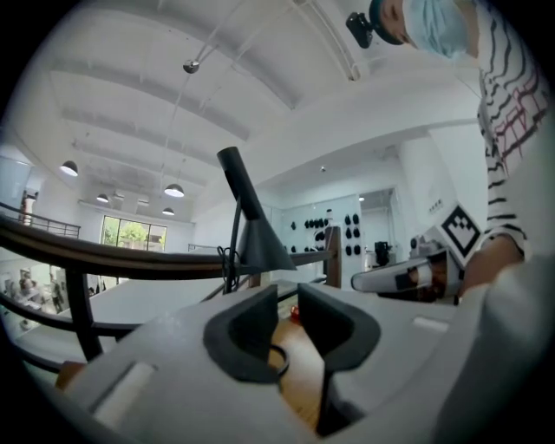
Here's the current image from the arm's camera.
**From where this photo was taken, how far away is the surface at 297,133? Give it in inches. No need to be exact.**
It's roughly 76 inches from the lens.

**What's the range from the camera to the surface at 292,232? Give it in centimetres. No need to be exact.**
About 418 centimetres from the camera.

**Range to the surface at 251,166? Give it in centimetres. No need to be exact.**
It's about 270 centimetres away.

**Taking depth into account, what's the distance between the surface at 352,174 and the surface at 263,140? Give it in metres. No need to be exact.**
Roughly 2.46 metres.

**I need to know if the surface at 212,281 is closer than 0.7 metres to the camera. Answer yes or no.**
no

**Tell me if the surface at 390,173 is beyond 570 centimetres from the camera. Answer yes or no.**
no

